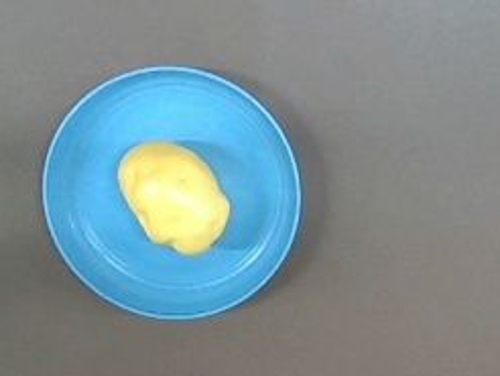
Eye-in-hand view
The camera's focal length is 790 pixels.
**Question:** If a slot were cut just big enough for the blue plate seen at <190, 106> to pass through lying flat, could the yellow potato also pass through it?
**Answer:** Yes

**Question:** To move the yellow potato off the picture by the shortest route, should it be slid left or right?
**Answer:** Left

